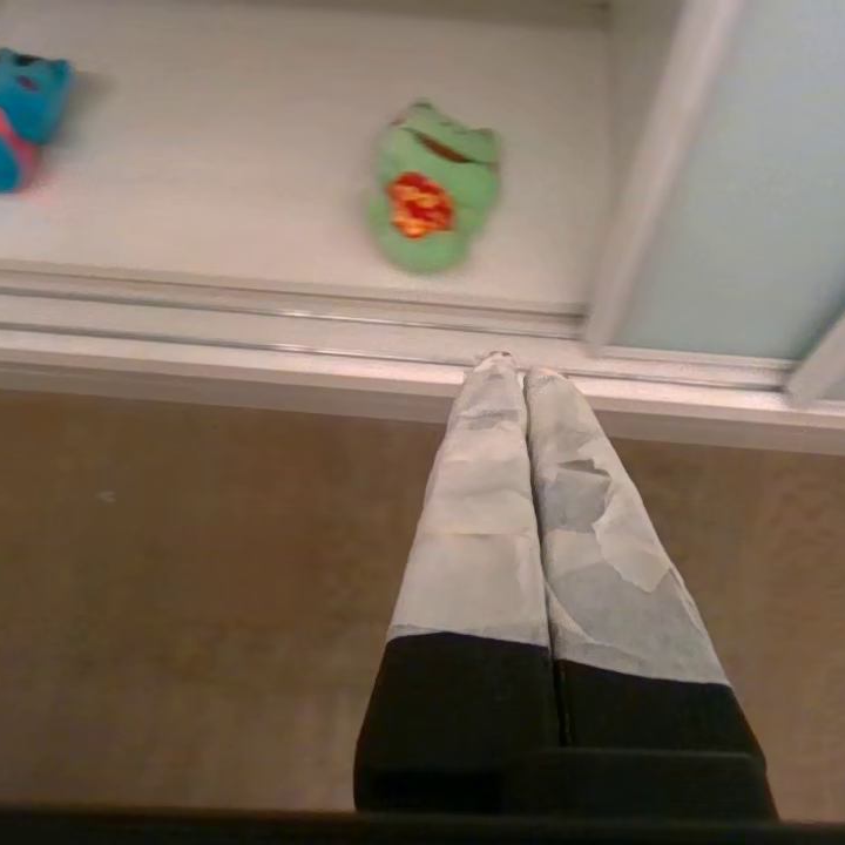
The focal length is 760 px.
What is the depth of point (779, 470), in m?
0.772
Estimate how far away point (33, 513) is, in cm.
71.8
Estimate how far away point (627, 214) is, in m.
0.571
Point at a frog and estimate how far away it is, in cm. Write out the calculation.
Position in the image: (431, 201)
Endpoints: (395, 264), (460, 123)
Size in the image = √((460 - 395)² + (264 - 123)²) = 155 px
True size ≈ 15.6 cm
Distance = focal length · true size / size in the image = 760 · 15.6 / 155 = 76.5 cm
